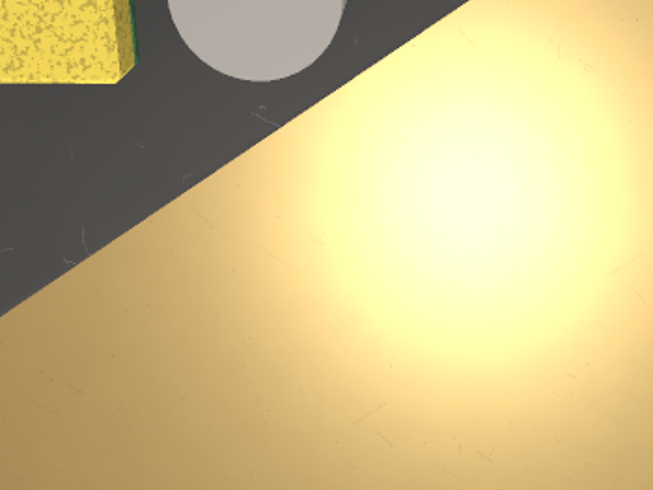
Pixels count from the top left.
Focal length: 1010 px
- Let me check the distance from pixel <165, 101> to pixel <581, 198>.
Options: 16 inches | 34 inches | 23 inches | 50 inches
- 34 inches
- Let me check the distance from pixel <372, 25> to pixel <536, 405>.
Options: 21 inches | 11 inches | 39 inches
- 39 inches
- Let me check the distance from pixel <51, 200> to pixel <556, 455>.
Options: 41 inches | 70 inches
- 41 inches
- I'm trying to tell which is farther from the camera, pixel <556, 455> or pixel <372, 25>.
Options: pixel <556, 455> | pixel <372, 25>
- pixel <556, 455>
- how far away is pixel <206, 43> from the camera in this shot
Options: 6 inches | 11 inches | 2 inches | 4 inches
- 11 inches
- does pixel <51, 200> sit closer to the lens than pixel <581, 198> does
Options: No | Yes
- Yes
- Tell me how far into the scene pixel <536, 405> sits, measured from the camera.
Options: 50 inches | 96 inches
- 50 inches
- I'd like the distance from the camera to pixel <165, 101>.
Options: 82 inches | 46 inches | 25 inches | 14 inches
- 14 inches
